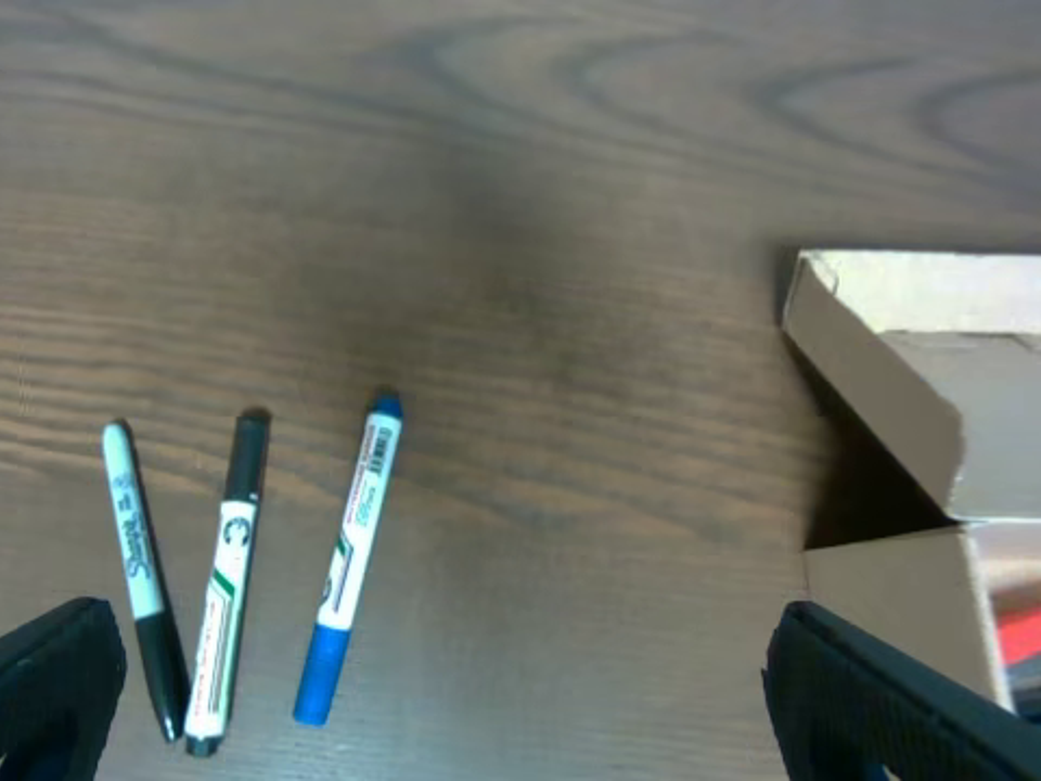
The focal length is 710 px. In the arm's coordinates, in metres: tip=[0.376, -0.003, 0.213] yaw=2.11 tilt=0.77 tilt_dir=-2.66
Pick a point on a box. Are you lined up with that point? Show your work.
Box: at (966, 346)
Where the gripper would land if it went straight down: (405, 627)
Gap right in the image ≈ 0.257 m
Gap up in the image ≈ 0.126 m
Image right, in the arm's axes = (cos(yaw), sin(yaw)) = (cos(2.11), sin(2.11)) = (-0.513, 0.858)
Image up, in the arm's axes = (-sin(yaw), cos(yaw)) = (-0.858, -0.513)
Move = gap right · image right + gap up · image up = 0.257 · (-0.513, 0.858) + 0.126 · (-0.858, -0.513) = (-0.240, 0.156) m
Goal = tip + move = (0.376, -0.003) + (-0.240, 0.156) = (0.136, 0.153) m
Length of the move = √((-0.240)² + 0.156²) = 0.286 m
Lined up (within 0.02 m)? 0.286 ≥ 0.02, so no
